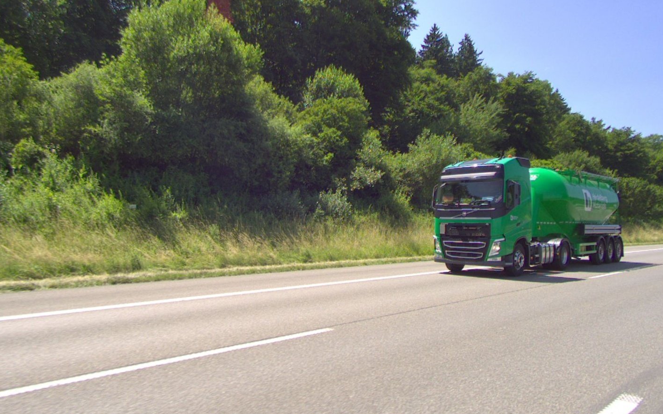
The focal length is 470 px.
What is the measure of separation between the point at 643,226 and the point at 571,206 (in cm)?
5878

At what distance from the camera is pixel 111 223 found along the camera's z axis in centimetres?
1633

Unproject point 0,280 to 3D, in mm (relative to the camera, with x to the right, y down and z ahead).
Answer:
(-8701, 1856, 11357)

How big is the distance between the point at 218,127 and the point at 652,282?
17.9 m

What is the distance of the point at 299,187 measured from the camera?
24.2 m

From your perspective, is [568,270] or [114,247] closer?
[114,247]

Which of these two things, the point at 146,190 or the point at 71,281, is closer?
the point at 71,281

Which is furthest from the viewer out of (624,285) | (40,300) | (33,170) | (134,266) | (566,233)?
(566,233)

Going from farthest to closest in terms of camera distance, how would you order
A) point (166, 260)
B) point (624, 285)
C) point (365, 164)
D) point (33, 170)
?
point (365, 164) → point (33, 170) → point (166, 260) → point (624, 285)

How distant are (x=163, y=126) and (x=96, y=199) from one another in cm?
527

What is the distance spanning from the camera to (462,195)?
17.2 metres

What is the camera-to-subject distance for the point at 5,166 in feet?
56.6

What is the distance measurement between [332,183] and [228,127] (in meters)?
7.86

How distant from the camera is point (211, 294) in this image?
390 inches

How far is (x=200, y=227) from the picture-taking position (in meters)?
19.3

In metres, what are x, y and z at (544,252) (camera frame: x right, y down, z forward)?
(7.13, 1.49, 16.68)

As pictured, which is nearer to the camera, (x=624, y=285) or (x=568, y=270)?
(x=624, y=285)

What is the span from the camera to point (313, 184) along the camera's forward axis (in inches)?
1096

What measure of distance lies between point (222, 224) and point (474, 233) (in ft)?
33.1

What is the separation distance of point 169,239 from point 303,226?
268 inches

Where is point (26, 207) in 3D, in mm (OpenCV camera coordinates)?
(-10199, 10, 14611)

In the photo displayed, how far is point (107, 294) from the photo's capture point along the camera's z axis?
9.60 metres

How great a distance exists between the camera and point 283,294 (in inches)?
399
